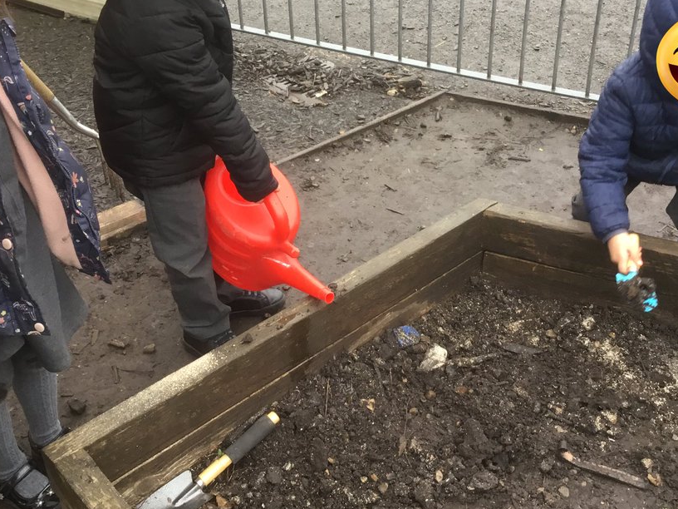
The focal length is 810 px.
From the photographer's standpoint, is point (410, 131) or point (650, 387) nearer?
point (650, 387)

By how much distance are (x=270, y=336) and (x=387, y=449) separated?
0.41 m

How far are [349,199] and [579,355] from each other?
1.48m

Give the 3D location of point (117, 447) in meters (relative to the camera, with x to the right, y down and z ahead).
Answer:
(-0.48, 0.42, 1.81)

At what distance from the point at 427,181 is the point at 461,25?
44.9 inches

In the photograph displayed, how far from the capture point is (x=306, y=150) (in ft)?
12.7

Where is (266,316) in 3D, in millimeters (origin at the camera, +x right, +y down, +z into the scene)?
(-258, 219, 2921)

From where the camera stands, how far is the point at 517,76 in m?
4.68

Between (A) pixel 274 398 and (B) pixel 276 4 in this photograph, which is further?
(B) pixel 276 4

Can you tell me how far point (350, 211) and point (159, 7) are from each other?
159 centimetres

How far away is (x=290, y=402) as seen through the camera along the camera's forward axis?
2192mm

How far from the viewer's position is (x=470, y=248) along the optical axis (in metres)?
2.51

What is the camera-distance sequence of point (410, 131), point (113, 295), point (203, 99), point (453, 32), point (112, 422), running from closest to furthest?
1. point (112, 422)
2. point (203, 99)
3. point (113, 295)
4. point (410, 131)
5. point (453, 32)

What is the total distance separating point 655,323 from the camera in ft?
7.84

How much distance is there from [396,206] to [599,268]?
125 centimetres

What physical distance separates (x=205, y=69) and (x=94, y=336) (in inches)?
45.5

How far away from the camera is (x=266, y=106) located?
438cm

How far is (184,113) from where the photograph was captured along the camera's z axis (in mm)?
2220

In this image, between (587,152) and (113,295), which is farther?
(113,295)

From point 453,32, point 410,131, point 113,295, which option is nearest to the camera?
point 113,295

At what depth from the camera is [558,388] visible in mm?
2240

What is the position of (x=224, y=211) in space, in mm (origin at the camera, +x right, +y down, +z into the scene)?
(-339, -128, 2431)

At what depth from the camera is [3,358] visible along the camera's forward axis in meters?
1.85
